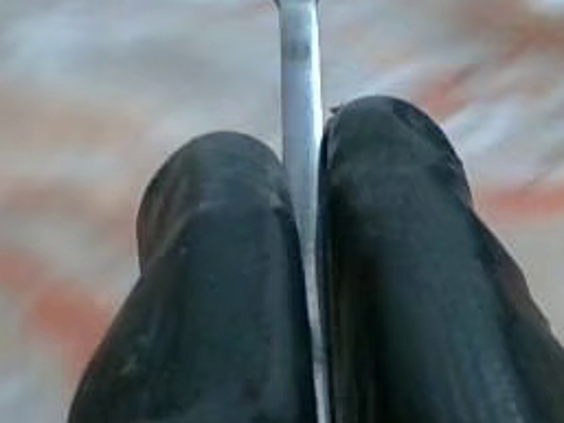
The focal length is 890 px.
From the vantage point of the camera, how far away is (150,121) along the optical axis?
0.388 meters

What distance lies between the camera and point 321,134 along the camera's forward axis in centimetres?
10.7

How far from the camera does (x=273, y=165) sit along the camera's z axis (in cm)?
9.0

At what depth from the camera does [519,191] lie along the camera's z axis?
35.3 cm

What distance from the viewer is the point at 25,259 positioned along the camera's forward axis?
0.303m

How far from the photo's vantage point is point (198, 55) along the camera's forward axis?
0.448 meters

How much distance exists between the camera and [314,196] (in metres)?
0.099

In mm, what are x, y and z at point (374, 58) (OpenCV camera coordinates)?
(47, -79, 455)

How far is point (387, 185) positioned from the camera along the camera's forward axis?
0.080 meters

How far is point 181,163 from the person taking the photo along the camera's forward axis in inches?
3.47

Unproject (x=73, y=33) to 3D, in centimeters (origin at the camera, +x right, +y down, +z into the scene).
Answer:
(-11.2, -9.5, 47.5)

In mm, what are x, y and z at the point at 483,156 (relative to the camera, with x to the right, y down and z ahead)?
(85, -23, 375)
